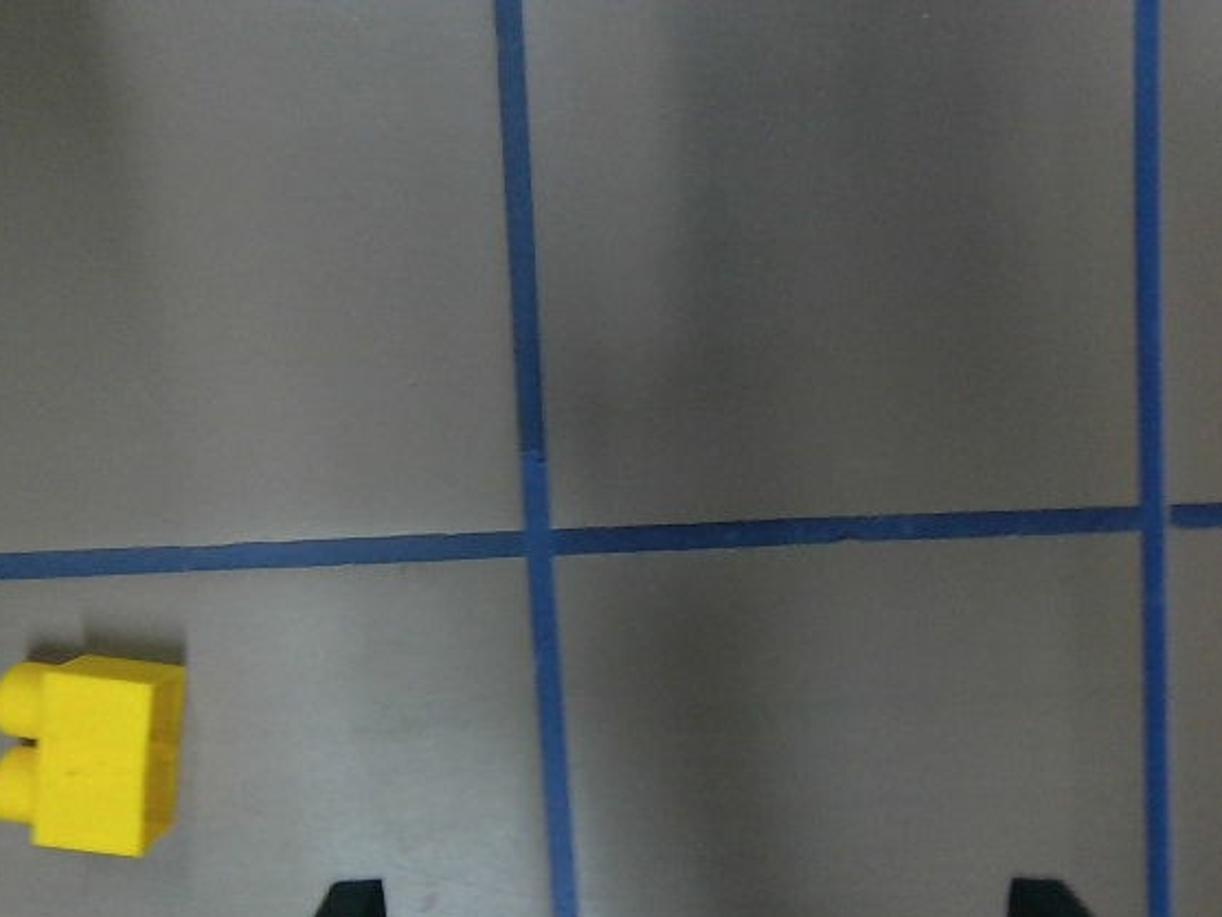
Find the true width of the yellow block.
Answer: 2.4 in
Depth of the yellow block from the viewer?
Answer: 13.8 in
